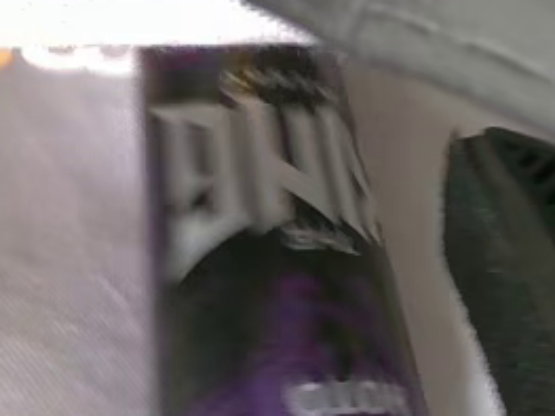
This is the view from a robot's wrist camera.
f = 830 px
I need to know which of the purple-black can seen at (277,305) and the spot at (9,112) is farther from the camera. Use a full sentence.

Between the spot at (9,112) and the purple-black can seen at (277,305), the one that lies farther from the camera is the spot at (9,112).

Work out how far the spot at (349,328) is from the camera's viewpoint. Use a full sentence.

The distance between the lens and the spot at (349,328) is 0.170 m.

Which is farther out, the spot at (469,176) or the spot at (332,222)? Use a full sentence.

From the camera's viewpoint, the farther of the spot at (469,176) and the spot at (332,222) is the spot at (332,222).

Give me the depth of the spot at (458,381). Use a full sentence.

The camera is separated from the spot at (458,381) by 0.201 m.

How far away from the viewer does the spot at (195,117) sit? Use a full sentence.

Looking through the camera, the spot at (195,117) is about 0.188 m away.

What's the camera depth reading for the spot at (136,134)? Use a full sentence.

The estimated depth of the spot at (136,134) from the camera is 0.246 m.

